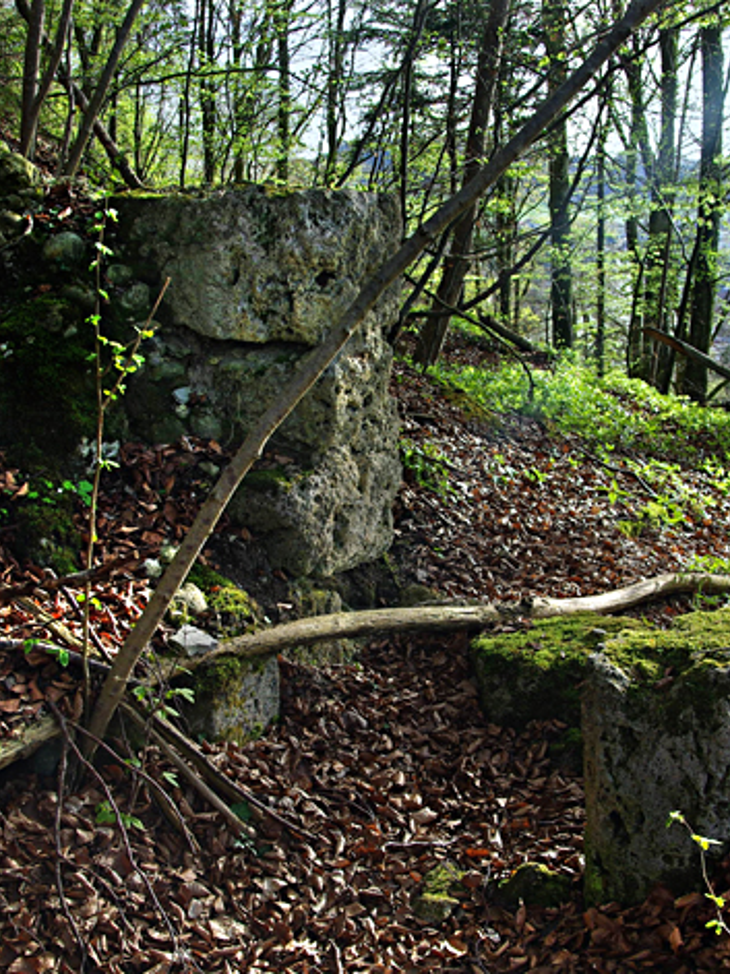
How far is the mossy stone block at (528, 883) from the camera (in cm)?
372.5
